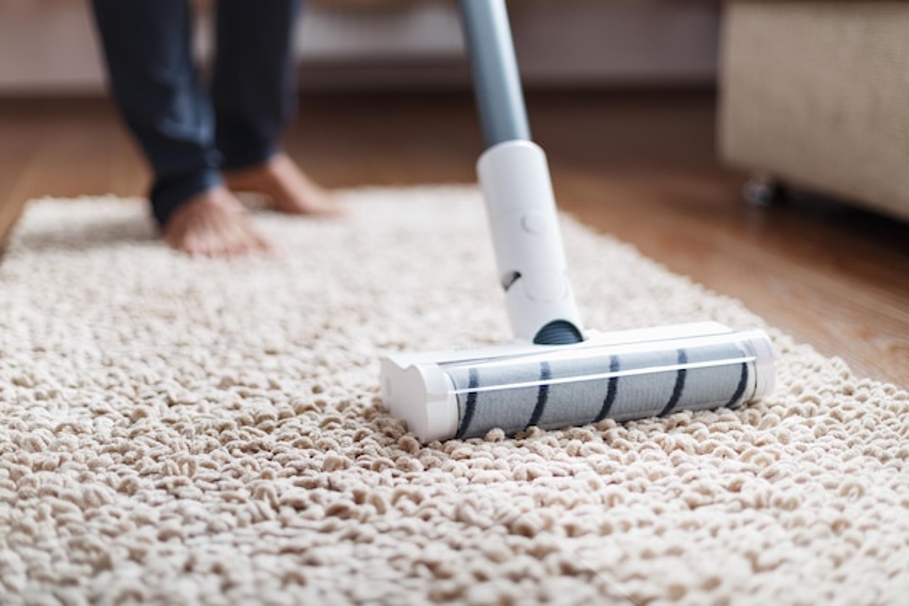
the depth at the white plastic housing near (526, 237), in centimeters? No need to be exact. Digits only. 117
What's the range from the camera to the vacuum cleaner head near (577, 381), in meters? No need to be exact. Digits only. 1.10
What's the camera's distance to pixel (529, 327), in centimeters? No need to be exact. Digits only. 115
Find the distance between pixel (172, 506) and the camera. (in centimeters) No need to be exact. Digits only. 102
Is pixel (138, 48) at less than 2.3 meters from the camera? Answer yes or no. yes
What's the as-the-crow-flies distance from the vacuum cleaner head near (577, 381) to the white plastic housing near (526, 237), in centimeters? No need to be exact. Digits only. 12
